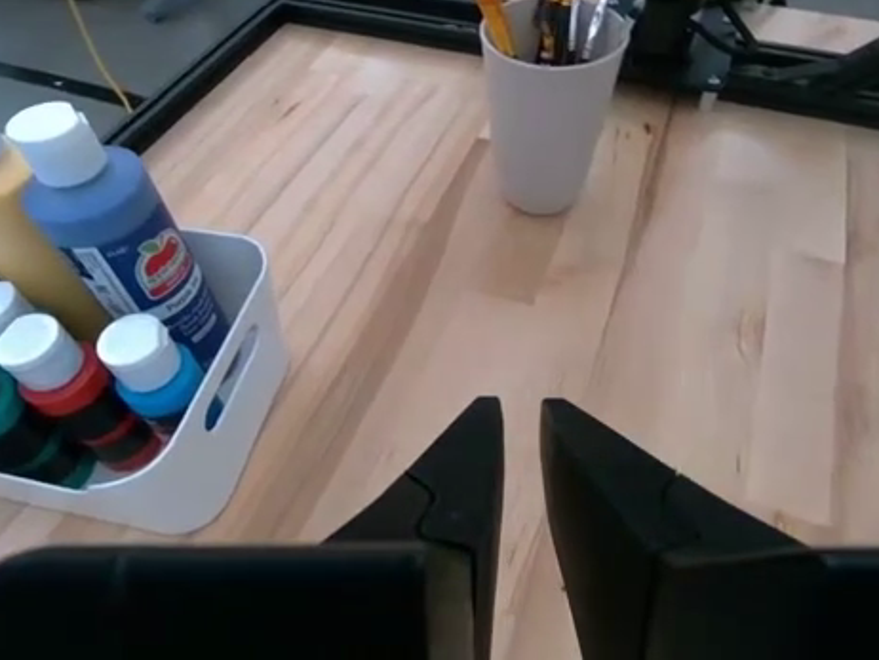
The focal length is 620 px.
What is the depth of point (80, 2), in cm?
239.1
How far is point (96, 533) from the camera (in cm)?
30.4
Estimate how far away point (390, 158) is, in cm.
48.0
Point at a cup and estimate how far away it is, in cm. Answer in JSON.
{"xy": [548, 99], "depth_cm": 35.2}
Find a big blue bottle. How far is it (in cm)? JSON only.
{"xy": [92, 200], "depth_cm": 24.7}
